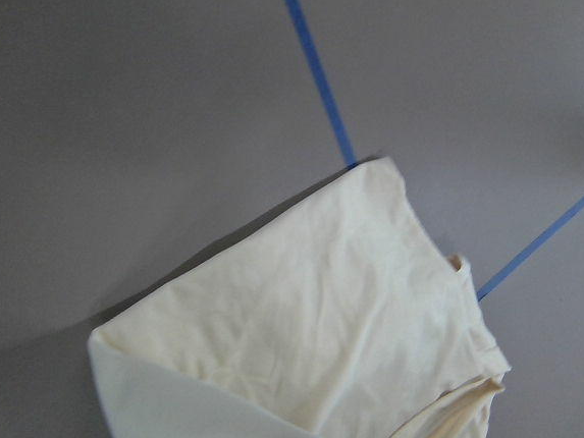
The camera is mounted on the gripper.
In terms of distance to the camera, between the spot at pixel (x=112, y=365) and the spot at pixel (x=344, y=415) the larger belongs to the spot at pixel (x=344, y=415).
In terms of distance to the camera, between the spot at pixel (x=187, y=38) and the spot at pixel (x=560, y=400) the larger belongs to the spot at pixel (x=560, y=400).
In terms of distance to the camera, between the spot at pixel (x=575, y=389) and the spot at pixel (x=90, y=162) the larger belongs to the spot at pixel (x=575, y=389).
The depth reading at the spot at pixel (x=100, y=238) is 266 mm.
